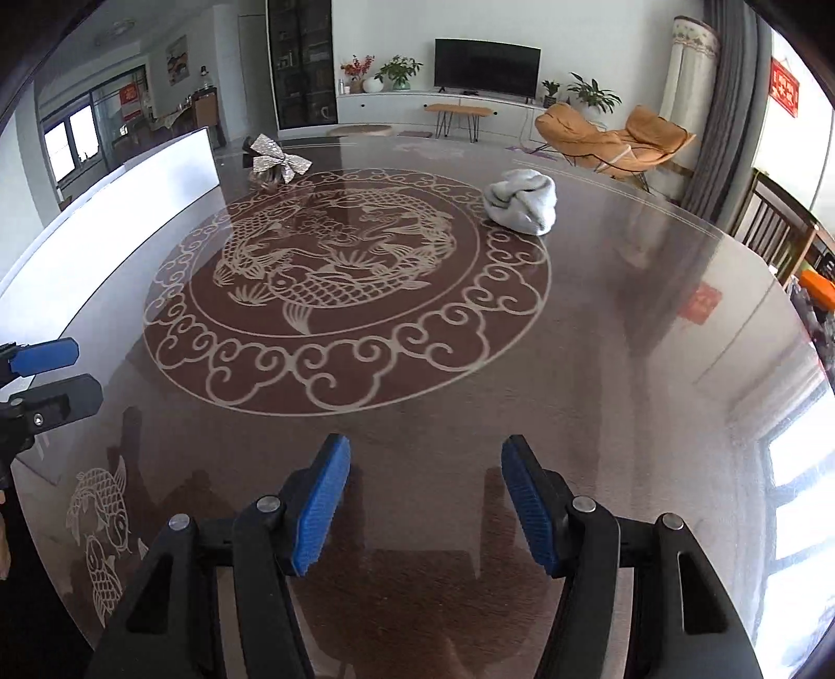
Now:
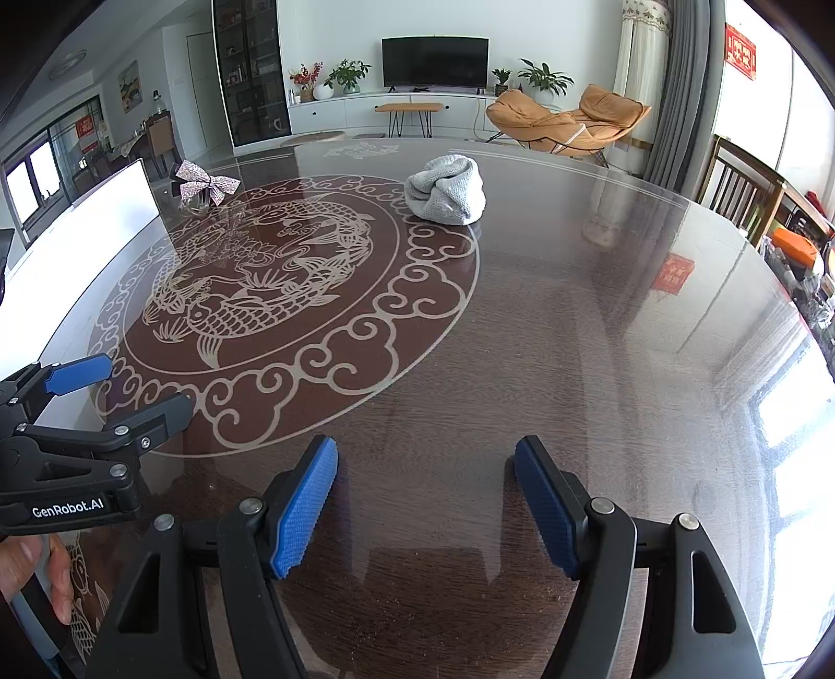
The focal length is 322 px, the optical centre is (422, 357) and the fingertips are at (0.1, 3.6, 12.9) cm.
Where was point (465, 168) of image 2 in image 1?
[544, 184]
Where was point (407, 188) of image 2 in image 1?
[486, 194]
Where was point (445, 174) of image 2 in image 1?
[526, 187]
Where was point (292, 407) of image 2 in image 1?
[391, 376]
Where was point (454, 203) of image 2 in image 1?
[532, 215]
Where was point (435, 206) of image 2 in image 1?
[514, 215]
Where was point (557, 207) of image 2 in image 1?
[594, 224]
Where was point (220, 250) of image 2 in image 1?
[298, 225]
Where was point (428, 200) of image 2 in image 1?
[507, 208]
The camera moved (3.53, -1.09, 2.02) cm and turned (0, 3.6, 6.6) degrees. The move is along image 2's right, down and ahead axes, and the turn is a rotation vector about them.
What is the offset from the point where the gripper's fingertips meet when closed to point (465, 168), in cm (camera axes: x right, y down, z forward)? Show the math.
In image 1: (544, 184)
Lens distortion: too large to triangulate
Depth by eye ≈ 19.8 cm
Right of the camera ≈ 3.0 cm
Down from the camera ≈ -13.4 cm
Offset = (right, down, depth) - fingertips = (3.0, -13.4, 19.8) - (0.1, 3.6, 12.9) = (2.9, -17.0, 6.9) cm
Is that point where the fingertips would close? no
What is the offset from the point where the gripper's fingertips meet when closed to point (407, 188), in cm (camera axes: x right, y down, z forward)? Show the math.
In image 1: (486, 194)
Lens distortion: too large to triangulate
Depth by eye ≈ 23.0 cm
Right of the camera ≈ -1.2 cm
Down from the camera ≈ -13.4 cm
Offset = (right, down, depth) - fingertips = (-1.2, -13.4, 23.0) - (0.1, 3.6, 12.9) = (-1.3, -17.0, 10.1) cm
Is that point where the fingertips would close? no
